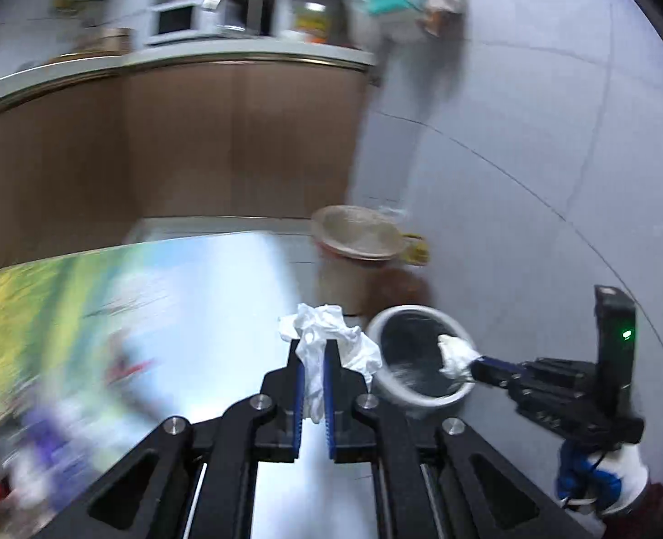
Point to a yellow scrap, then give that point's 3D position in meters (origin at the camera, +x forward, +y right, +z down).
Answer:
(416,246), at (0.654, 0.205, -0.055)

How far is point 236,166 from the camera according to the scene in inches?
37.71

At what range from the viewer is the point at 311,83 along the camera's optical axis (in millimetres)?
803

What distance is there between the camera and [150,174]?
0.895 meters

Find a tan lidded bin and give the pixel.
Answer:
(354, 250)

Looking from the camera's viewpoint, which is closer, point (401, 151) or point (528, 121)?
point (528, 121)

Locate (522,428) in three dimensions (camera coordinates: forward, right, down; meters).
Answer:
(0.396, 0.390, 0.315)

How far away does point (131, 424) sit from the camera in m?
0.165

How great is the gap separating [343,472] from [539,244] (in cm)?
47.6

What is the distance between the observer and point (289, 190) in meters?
1.065

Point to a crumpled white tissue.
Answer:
(324,331)

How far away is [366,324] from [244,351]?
2.023 ft

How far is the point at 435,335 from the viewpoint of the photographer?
62.0cm

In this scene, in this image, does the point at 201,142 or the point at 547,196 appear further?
the point at 201,142

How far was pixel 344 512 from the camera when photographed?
152mm

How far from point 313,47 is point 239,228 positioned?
2.579 ft

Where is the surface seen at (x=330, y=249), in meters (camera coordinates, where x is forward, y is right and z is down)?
(0.739, -0.003, -0.053)

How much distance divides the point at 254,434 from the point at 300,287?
0.915 m

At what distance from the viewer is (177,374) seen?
21.5 centimetres

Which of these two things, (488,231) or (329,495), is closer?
(329,495)

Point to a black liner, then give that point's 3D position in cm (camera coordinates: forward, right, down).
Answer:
(418, 354), at (66.8, 22.3, 21.6)
